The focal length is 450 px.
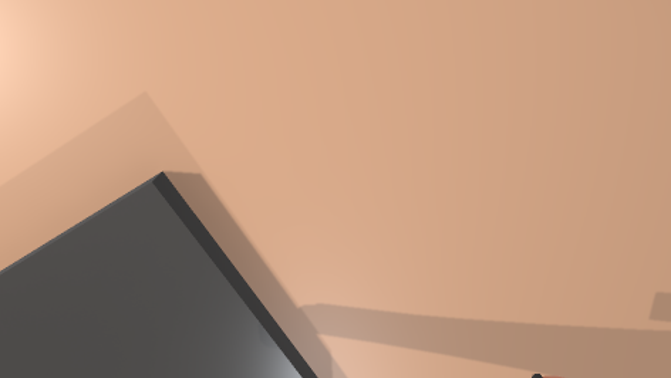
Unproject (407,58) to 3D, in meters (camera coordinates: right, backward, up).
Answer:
(0.017, -0.108, 0.030)

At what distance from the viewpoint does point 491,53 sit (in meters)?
0.109

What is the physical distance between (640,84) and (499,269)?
0.187ft

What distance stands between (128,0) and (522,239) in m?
0.114

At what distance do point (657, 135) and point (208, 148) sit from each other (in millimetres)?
113

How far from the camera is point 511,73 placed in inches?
4.38

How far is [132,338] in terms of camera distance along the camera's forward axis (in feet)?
0.385

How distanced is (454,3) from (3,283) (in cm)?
12.8

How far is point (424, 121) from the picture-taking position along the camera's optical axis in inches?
4.47

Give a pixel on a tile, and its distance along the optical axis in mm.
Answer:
(127, 340), 117 mm

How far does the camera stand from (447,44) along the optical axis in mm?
108

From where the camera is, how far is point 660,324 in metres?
0.138

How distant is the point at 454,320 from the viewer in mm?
133

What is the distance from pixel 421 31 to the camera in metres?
0.107

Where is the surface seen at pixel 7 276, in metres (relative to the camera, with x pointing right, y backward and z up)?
(-0.082, -0.109, -0.022)
